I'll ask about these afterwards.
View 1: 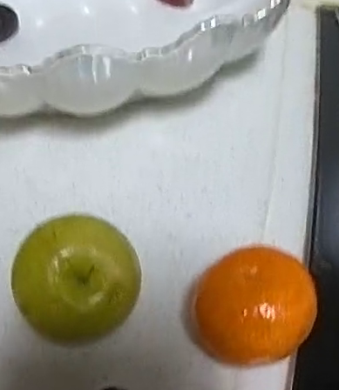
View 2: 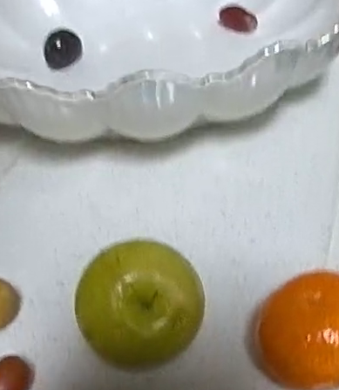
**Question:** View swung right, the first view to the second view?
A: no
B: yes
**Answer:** A

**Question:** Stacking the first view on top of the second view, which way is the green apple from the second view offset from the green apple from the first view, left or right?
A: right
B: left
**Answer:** A

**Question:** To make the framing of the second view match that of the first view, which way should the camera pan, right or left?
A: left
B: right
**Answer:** B

